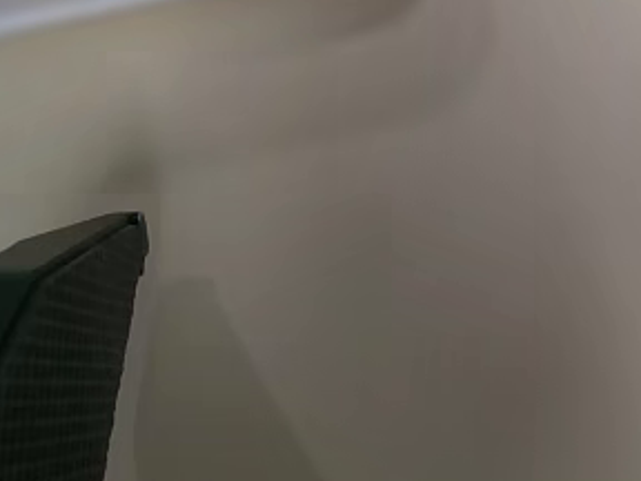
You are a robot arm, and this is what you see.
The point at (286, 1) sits 12 cm from the camera.
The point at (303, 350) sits 11 cm from the camera.
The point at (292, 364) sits 11 cm from the camera.
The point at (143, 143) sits 11 cm from the camera.
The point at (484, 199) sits 12 cm from the camera.
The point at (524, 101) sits 12 cm from the camera.
